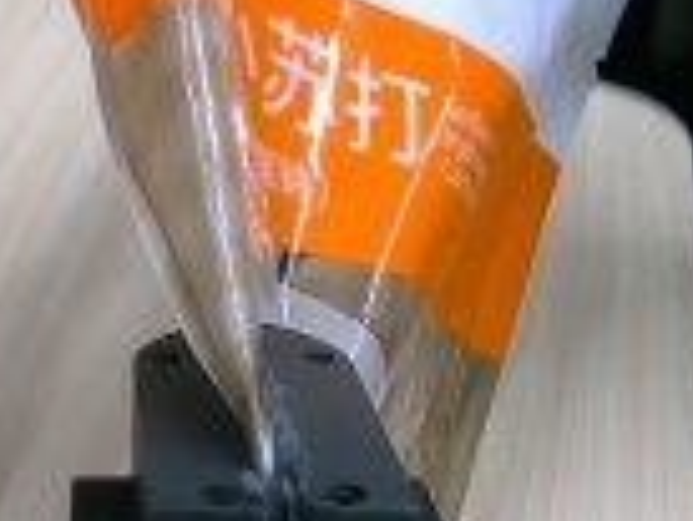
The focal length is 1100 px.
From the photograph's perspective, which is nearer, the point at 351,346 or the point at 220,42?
the point at 220,42

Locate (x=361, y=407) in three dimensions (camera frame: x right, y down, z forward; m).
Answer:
(0.001, 0.013, 0.100)

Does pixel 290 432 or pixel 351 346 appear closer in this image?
pixel 290 432

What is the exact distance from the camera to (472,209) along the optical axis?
158 mm

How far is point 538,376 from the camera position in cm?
32.8

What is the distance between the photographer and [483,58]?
0.156 meters

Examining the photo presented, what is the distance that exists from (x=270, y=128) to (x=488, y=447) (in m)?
0.184

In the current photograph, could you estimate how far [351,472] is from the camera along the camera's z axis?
0.288 ft

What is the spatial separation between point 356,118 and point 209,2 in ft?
0.135

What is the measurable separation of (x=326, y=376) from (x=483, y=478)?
0.612 feet

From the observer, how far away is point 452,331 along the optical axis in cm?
16.6

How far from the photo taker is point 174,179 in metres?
0.099

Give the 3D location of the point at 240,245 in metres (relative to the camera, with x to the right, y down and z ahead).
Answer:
(-0.010, -0.001, 0.098)

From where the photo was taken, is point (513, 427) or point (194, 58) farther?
point (513, 427)

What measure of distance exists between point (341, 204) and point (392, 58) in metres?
0.020

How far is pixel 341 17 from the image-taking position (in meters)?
0.137

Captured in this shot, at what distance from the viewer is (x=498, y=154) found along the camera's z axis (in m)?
0.161

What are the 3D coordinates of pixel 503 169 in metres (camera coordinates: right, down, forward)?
(0.021, -0.013, 0.165)

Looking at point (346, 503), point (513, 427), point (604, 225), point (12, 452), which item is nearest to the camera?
point (346, 503)

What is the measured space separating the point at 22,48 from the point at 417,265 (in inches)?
10.50

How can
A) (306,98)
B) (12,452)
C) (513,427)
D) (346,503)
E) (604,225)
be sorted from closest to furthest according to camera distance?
(346,503)
(306,98)
(12,452)
(513,427)
(604,225)

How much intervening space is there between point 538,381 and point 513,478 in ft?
0.134

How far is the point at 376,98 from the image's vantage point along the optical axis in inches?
5.57
